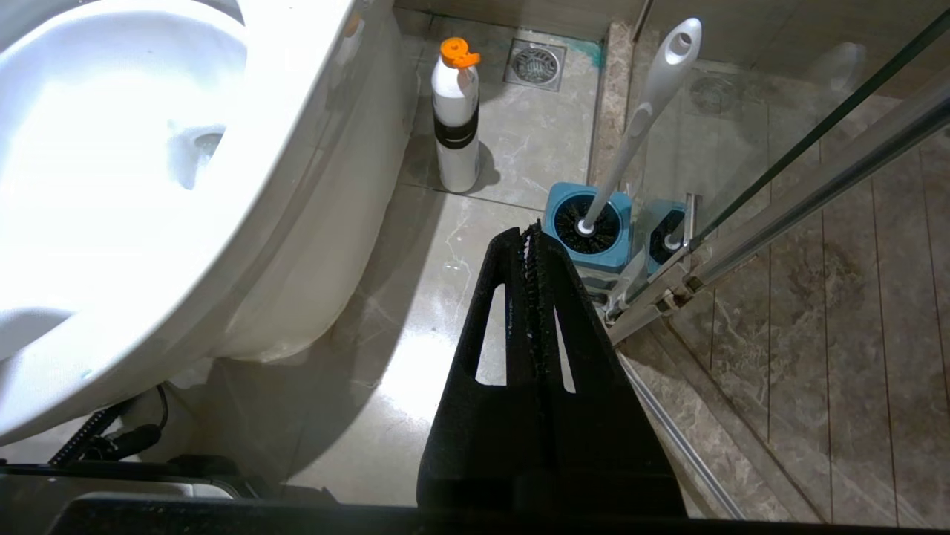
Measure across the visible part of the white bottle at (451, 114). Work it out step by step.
Actual size ~ 5.5 cm
Edge pixels: (433, 114), (477, 114)
Size in pixels = 477 - 433 = 44 px
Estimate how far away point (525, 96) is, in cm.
82.4
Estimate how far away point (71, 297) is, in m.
0.41
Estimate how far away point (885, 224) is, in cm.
75.4
